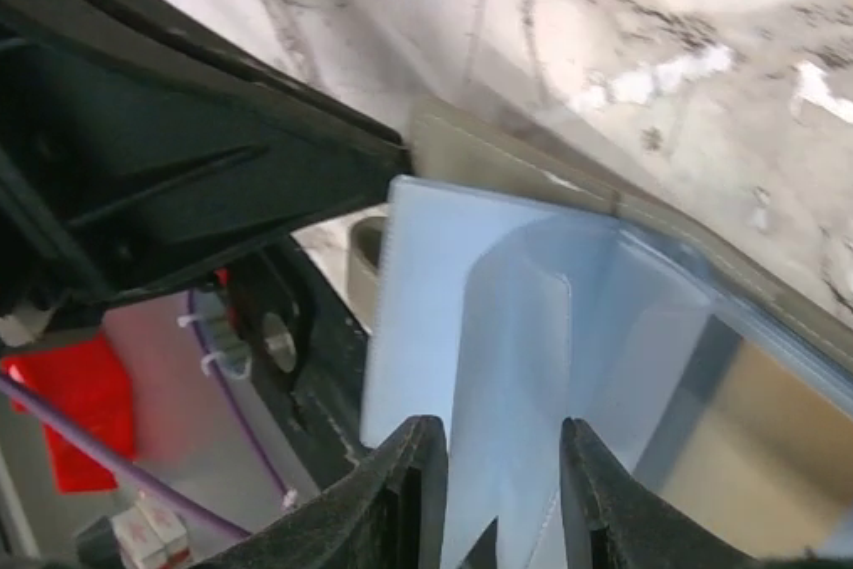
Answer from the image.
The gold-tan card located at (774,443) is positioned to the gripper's right.
